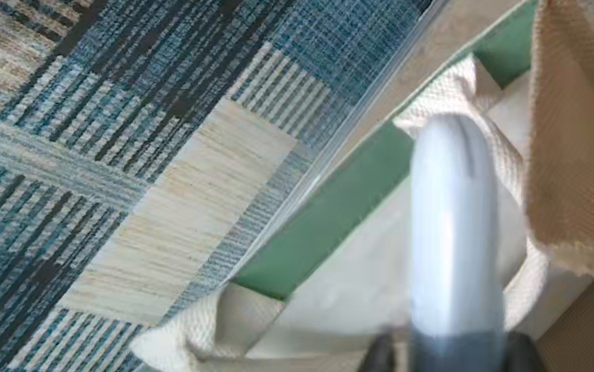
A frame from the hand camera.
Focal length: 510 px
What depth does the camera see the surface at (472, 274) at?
I'd estimate 96 millimetres.

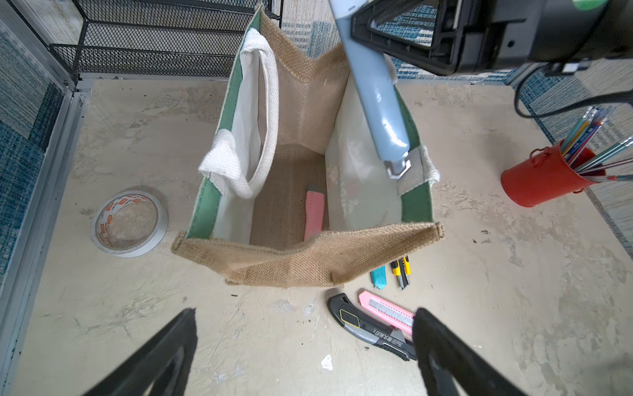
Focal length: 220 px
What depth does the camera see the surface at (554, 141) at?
I'd estimate 639 millimetres.

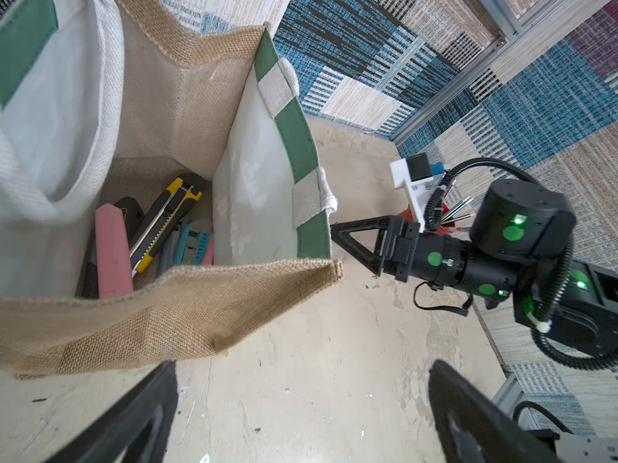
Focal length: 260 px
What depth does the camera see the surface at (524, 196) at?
I'd estimate 246 millimetres.

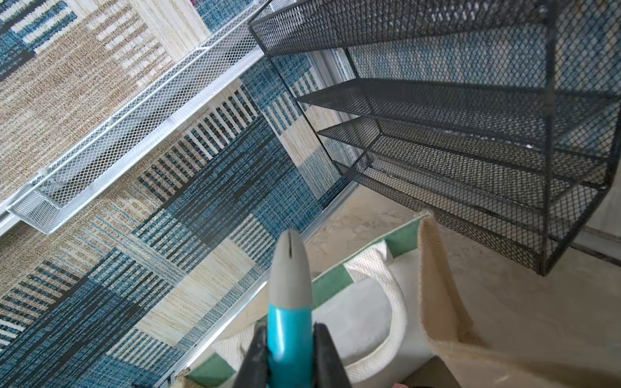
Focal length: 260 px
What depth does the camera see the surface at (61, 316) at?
I'd estimate 435 millimetres.

